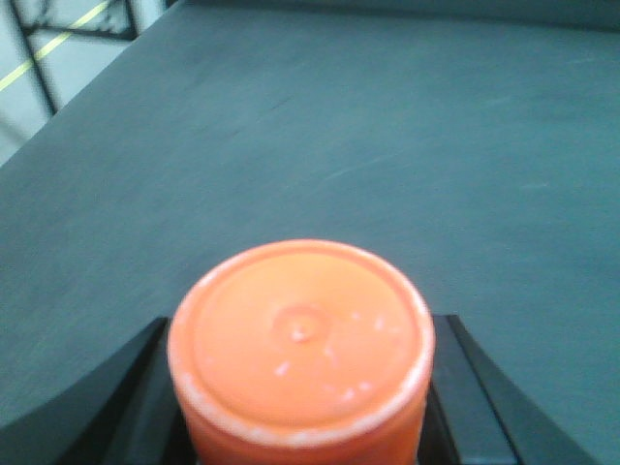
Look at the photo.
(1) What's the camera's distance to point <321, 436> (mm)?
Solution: 71 mm
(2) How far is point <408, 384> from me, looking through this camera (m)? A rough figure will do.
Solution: 0.08 m
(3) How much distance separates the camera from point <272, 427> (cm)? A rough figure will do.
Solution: 7 cm
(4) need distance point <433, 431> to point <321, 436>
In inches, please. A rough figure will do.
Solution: 1 in
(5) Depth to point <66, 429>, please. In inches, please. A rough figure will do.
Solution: 3 in
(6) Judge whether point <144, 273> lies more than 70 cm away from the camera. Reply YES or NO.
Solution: NO
